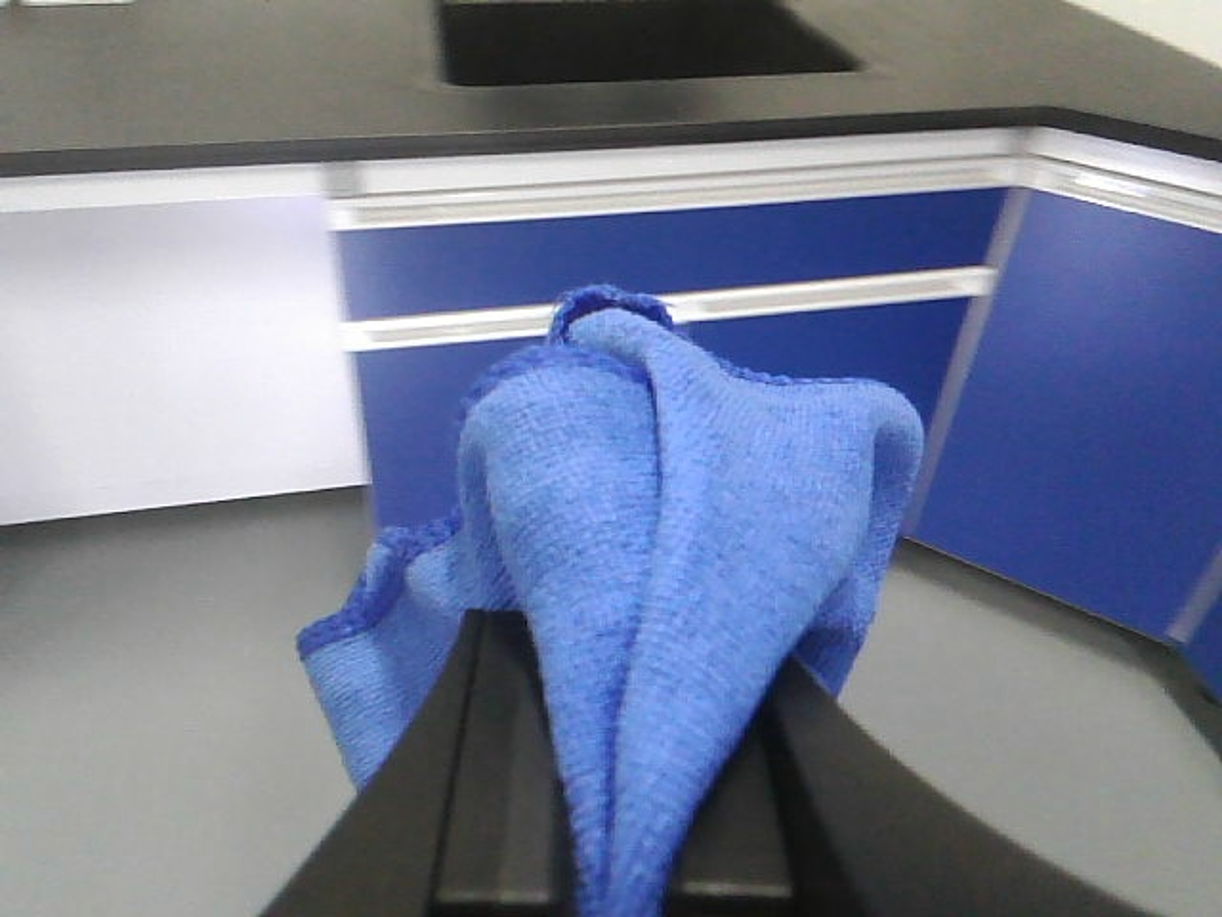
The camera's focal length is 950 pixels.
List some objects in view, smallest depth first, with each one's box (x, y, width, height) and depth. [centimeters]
- blue kitchen cabinet: [338, 189, 666, 130], 101.6 cm
- blue kitchen cabinet: [691, 300, 277, 126], 122.8 cm
- blue kitchen cabinet: [915, 193, 307, 441], 123.4 cm

